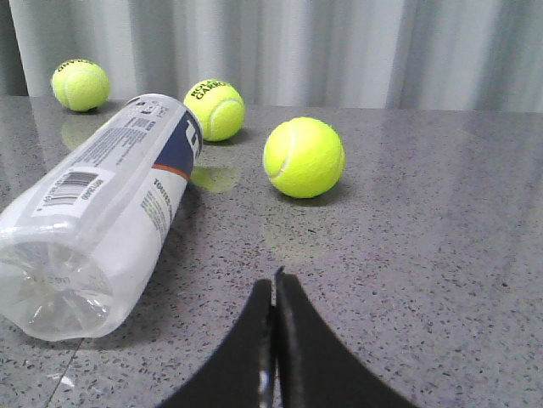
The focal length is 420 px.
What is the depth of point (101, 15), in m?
0.590
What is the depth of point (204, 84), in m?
0.446
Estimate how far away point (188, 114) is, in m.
0.350
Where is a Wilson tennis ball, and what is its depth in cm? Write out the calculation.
Location: (215, 102)
Opposite edges: (202, 82), (232, 135)
Size in the image = √((232 - 202)² + (135 - 82)²) = 61 px
Real size ≈ 6.4 cm
Depth = focal length · real size / size in the image = 420 · 6.4 / 61 = 44.1 cm
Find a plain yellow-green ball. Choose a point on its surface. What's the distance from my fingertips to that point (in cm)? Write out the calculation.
Where the fingertips would meet: pixel (279, 309), depth ≈ 11.7 cm
Plain yellow-green ball: pixel (304, 153), depth ≈ 31.9 cm
Ahead = object depth - fingertip depth = 31.9 - 11.7 = 20.2 cm
Right of the fingertips ≈ 2.4 cm
Down from the fingertips ≈ -6.3 cm
Total distance = √(ahead² + right² + down²) = √(20.2² + 2.4² + (-6.3)²) = 21.3 cm
